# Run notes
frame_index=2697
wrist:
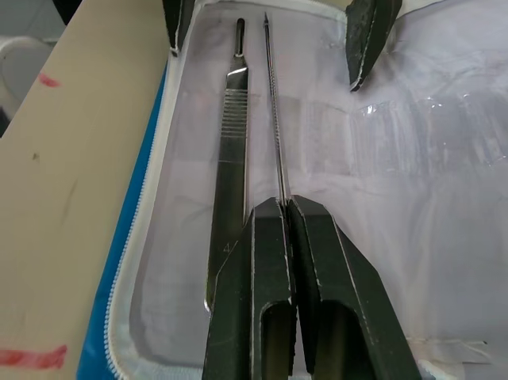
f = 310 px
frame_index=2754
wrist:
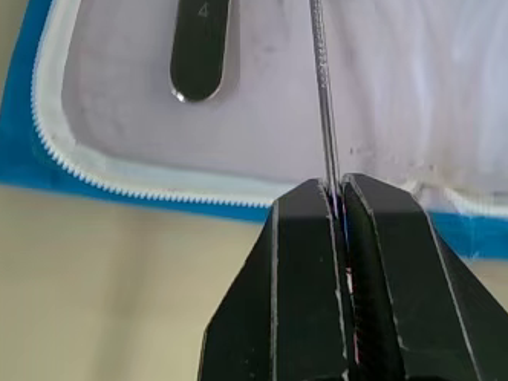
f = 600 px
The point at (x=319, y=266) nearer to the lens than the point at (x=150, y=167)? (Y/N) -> Y
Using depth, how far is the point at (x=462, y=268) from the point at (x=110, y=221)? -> 84 millimeters
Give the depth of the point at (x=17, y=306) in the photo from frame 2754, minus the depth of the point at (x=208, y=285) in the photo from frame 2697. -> 35 millimeters
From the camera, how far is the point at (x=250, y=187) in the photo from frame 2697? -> 112 millimeters
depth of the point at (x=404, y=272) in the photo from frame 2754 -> 69 millimeters
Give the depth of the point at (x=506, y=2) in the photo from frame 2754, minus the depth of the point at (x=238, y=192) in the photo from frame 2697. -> 37 millimeters
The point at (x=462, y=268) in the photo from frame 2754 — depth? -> 71 millimeters
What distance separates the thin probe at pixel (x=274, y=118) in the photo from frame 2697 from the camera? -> 124 millimeters
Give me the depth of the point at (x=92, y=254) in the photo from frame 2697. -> 104 millimeters
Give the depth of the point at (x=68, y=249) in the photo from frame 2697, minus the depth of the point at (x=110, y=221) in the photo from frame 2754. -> -29 millimeters
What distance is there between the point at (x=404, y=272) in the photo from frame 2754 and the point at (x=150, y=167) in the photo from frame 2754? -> 73 millimeters
